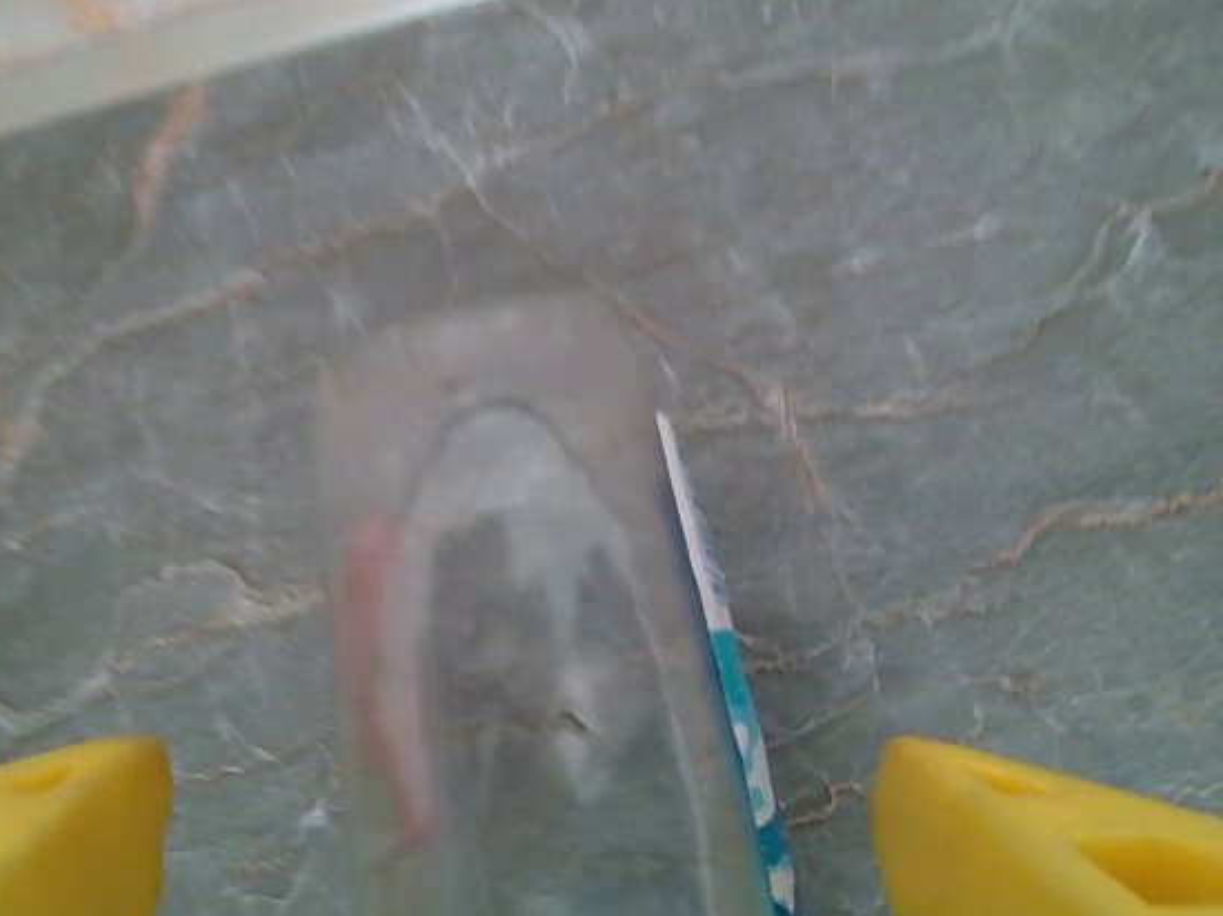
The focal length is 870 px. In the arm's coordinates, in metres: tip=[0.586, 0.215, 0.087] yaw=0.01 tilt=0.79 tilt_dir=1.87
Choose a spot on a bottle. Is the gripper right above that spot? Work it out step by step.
Bottle: at (552, 828)
Going straight down, the gripper lands at: (541, 775)
Error right in the picture ≈ 0.001 m
Error up in the picture ≈ -0.005 m
Picture right, in the arm's axes = (cos(yaw), sin(yaw)) = (cos(0.01), sin(0.01)) = (1.000, 0.010)
Picture up, in the arm's axes = (-sin(yaw), cos(yaw)) = (-0.010, 1.000)
Move = error right * picture right + error up * picture up = 0.001 * (1.000, 0.010) + (-0.005) * (-0.010, 1.000) = (0.001, -0.005) m
New position = tip + move = (0.586, 0.215) + (0.001, -0.005) = (0.587, 0.210) m
Length of the move = sqrt(0.001^2 + (-0.005)^2) = 0.005 m
Lined up (within 0.02 m)? 0.005 < 0.02, so yes
